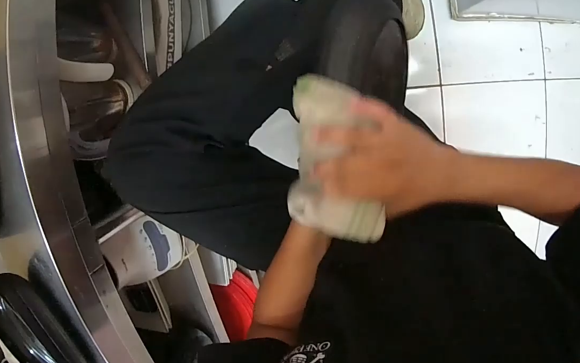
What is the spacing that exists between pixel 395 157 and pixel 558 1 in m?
0.989

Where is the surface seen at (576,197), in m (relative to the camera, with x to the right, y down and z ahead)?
(0.320, 0.029, 0.264)

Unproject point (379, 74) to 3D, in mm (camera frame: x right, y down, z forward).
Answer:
(91, -108, 311)

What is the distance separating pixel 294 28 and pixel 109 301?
1.597ft

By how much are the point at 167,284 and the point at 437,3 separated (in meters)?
1.085

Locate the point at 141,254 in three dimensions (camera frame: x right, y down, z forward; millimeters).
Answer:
(-292, 147, 585)

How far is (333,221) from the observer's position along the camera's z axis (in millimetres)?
316

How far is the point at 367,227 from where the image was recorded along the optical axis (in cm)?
31.1

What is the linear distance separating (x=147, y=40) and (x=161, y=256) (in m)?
0.439

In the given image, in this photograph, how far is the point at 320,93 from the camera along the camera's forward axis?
0.319 metres

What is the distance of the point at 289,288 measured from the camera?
41.2 centimetres

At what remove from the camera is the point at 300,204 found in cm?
32.8

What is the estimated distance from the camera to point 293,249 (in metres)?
0.410

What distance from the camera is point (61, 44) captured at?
0.516 metres

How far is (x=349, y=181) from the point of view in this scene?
31.0 centimetres

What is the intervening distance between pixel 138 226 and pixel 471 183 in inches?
22.09

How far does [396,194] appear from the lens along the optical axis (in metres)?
0.305
